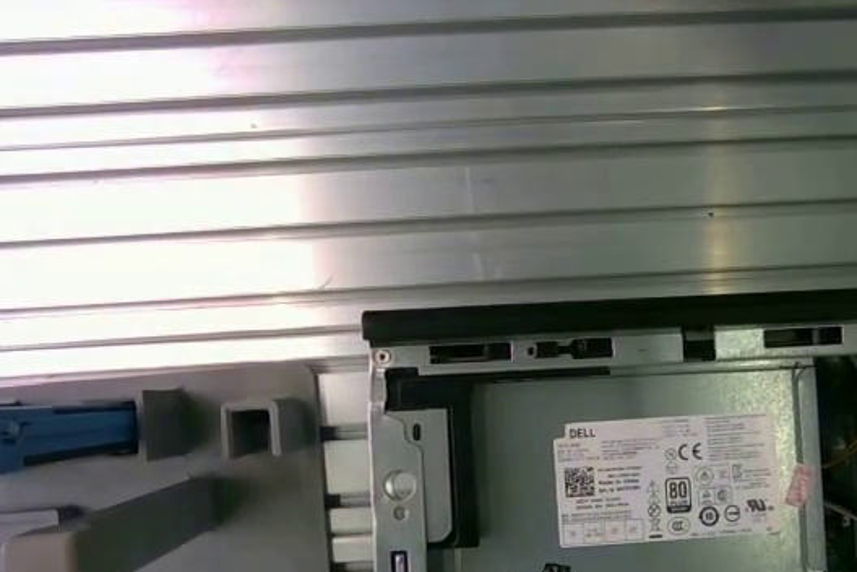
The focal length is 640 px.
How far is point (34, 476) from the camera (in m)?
0.36
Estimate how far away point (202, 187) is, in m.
0.38
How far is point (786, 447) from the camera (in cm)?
22.1
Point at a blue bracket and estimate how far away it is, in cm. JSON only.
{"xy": [15, 437], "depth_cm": 24.7}
